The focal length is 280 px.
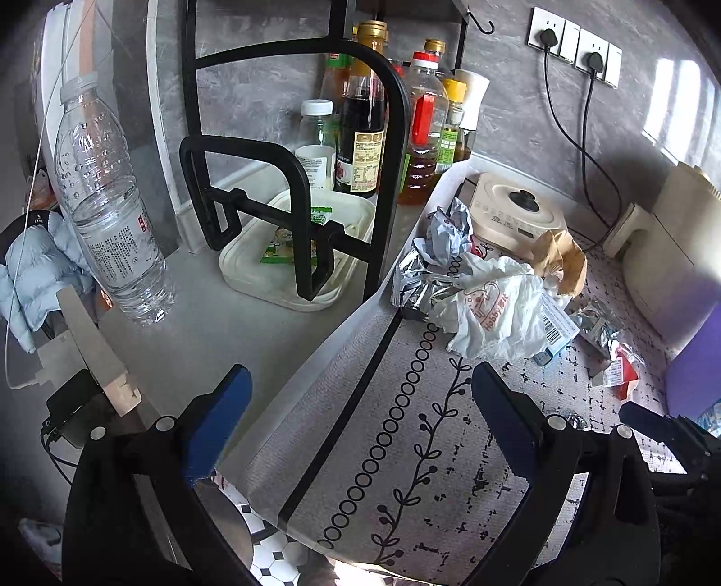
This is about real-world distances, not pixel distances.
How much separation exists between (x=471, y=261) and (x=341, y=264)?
0.122 meters

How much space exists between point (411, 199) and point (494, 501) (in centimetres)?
36.8

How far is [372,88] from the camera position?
274 mm

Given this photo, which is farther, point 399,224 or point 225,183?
point 399,224

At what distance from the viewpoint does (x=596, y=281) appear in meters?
0.314

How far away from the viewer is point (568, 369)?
8.33 inches

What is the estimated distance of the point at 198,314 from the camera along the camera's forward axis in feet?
0.725

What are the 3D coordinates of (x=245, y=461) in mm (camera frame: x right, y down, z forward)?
(-75, 113, 145)

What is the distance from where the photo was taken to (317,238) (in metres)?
0.197

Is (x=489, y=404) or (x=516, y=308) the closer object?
(x=489, y=404)

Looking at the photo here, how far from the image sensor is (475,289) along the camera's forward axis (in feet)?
0.699

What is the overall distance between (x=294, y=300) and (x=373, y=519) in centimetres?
17.7

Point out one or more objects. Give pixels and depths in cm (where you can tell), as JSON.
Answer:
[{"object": "clear water bottle", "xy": [113, 217]}, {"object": "white bag", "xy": [496, 311], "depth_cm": 20.5}, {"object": "black wire rack", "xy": [307, 180]}]

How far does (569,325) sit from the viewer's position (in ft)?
0.724

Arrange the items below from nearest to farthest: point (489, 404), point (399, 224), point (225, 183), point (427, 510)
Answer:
point (489, 404) → point (427, 510) → point (225, 183) → point (399, 224)

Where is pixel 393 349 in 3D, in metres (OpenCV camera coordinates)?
(0.027, 0.048, 0.220)

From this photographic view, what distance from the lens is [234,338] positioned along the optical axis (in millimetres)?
210

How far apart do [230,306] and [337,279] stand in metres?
0.100
